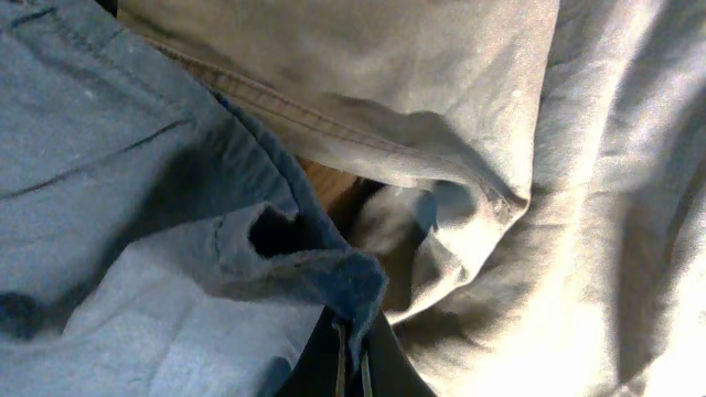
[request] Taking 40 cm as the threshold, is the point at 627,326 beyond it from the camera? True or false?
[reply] false
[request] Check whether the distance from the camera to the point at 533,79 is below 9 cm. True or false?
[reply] false
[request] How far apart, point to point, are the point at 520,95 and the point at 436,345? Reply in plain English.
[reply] Measured in 3D, the distance from the point at 520,95 to the point at 436,345 is 11.5 cm.
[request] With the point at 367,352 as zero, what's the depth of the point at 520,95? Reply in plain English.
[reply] From the camera, the point at 520,95 is more distant than the point at 367,352 by 4.6 cm.
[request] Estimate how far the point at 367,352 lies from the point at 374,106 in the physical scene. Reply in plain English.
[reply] The direct distance between the point at 374,106 and the point at 367,352 works out to 9.2 cm.
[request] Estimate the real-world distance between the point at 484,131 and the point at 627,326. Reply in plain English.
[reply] Taking depth into account, the point at 484,131 and the point at 627,326 are 13.0 cm apart.
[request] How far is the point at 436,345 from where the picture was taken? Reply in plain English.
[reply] The estimated depth of the point at 436,345 from the camera is 16.6 cm.
